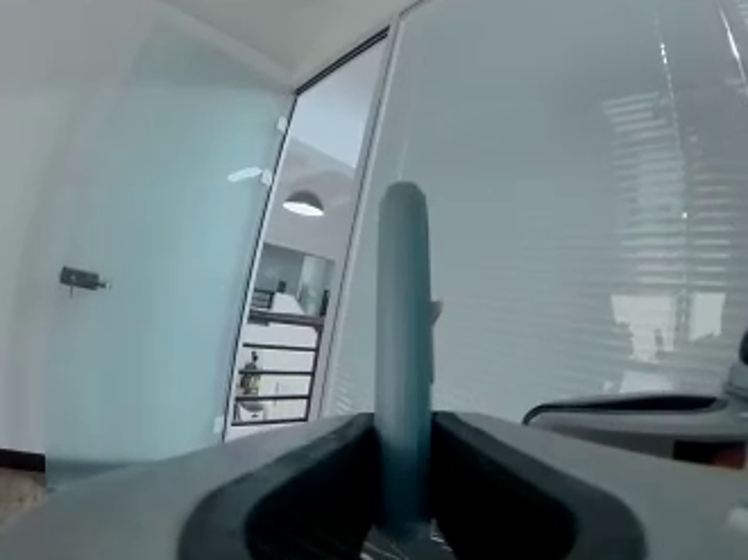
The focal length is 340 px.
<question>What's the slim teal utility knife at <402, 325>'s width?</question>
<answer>I'd estimate 1.7 centimetres.</answer>
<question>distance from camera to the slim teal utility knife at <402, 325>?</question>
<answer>Depth: 10.7 centimetres.</answer>
